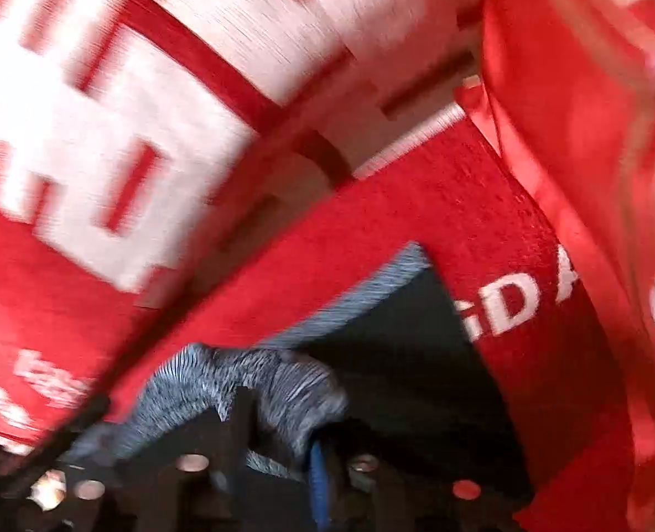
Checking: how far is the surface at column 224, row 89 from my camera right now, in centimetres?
18.1
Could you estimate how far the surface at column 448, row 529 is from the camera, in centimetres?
5.8
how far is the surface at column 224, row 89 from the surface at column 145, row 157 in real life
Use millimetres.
72
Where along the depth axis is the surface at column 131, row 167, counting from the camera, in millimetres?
203
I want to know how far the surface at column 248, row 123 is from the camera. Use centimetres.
20.2
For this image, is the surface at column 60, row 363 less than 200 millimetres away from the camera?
No.
